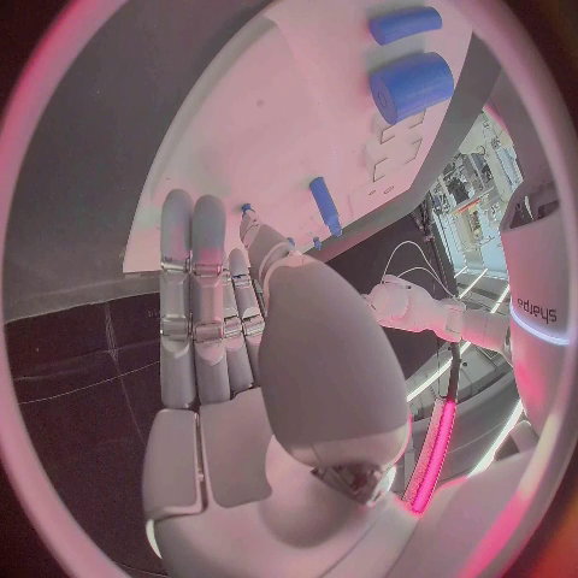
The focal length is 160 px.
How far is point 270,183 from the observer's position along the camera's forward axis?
0.141 metres

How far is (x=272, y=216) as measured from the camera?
19.4cm

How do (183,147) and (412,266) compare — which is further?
(412,266)

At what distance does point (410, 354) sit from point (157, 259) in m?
1.382

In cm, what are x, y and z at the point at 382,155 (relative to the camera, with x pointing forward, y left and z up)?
(13.8, -10.9, 11.8)

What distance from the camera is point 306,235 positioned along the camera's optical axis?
1.042ft

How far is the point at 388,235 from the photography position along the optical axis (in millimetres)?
690

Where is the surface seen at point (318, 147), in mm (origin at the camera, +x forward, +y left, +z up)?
(122, -31, 100)

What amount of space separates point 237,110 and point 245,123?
0.010m

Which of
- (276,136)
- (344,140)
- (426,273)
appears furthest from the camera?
(426,273)

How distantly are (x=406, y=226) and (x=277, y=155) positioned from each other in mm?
834

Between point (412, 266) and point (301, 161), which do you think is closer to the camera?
point (301, 161)

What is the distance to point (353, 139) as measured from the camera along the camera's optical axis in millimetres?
124

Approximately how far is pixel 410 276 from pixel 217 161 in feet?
2.838

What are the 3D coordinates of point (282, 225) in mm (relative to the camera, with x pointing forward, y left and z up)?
(232, 2, 74)

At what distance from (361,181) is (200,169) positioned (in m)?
0.209

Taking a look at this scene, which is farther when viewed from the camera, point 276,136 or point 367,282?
point 367,282

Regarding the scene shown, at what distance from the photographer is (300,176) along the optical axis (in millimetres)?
149

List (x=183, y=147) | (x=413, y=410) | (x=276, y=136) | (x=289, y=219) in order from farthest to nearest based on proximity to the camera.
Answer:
(x=413, y=410), (x=289, y=219), (x=276, y=136), (x=183, y=147)

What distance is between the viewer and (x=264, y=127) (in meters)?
0.088

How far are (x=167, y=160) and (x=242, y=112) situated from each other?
1.97 inches

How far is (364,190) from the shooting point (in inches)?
8.99

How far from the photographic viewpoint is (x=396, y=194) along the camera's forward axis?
30.3 centimetres
